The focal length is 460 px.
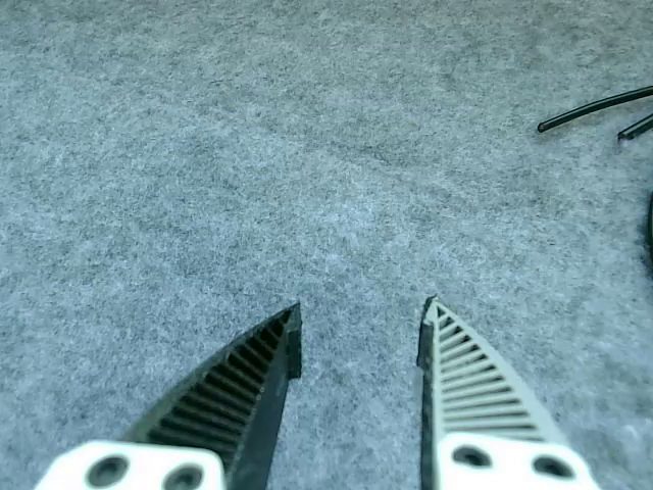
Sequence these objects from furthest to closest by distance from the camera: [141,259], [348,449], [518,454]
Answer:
[141,259] > [348,449] > [518,454]

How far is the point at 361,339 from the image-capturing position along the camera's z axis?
0.16m

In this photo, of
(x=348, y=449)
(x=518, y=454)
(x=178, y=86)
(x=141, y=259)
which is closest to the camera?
(x=518, y=454)

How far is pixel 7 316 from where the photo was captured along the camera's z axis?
0.19m

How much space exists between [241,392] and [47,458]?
109 mm

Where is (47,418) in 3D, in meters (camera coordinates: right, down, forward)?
(-0.102, 0.062, 0.167)

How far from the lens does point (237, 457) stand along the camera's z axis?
0.08 m

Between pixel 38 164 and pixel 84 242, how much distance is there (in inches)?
2.33

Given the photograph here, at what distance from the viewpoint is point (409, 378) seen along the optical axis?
15.6cm

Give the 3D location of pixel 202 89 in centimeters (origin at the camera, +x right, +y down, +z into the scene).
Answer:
(-6.4, -8.1, 23.6)

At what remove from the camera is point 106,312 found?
18.4 cm

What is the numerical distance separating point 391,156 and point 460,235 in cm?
4.8

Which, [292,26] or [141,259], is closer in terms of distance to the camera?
[141,259]

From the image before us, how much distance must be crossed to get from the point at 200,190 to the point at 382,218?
0.08 metres

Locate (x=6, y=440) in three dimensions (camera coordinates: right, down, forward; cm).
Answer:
(-11.6, 7.0, 16.5)

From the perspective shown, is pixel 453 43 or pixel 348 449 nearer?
pixel 348 449

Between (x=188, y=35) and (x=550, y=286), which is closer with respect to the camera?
(x=550, y=286)

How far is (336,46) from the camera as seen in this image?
0.24 meters

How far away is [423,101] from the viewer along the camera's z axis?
211 mm

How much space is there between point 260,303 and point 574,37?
7.49 inches

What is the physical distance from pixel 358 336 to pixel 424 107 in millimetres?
111

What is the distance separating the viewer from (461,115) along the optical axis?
0.20 m

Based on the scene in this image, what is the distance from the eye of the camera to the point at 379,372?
15.8cm
